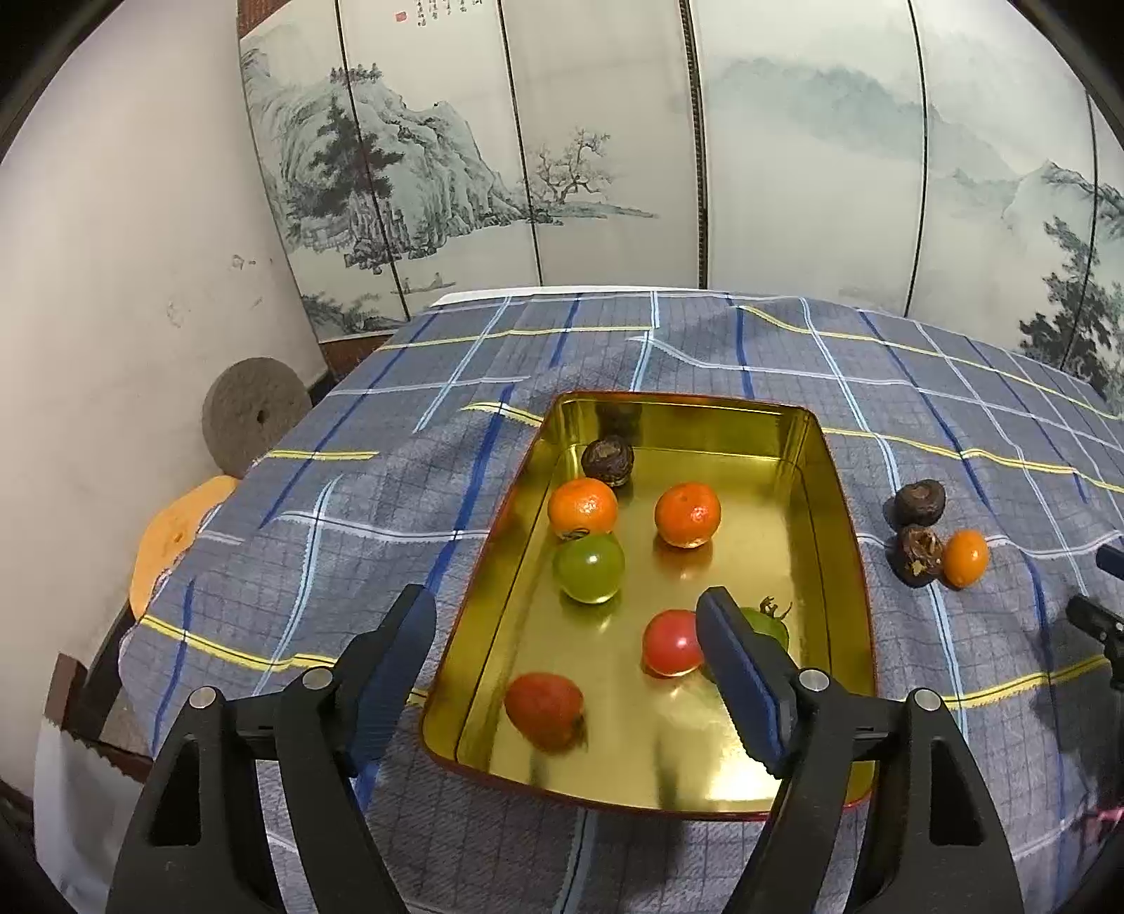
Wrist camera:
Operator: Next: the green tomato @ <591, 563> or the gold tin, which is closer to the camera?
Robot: The gold tin
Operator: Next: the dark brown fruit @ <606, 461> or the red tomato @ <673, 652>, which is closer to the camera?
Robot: The red tomato
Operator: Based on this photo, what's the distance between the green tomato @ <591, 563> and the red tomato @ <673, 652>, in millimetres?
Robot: Around 59 millimeters
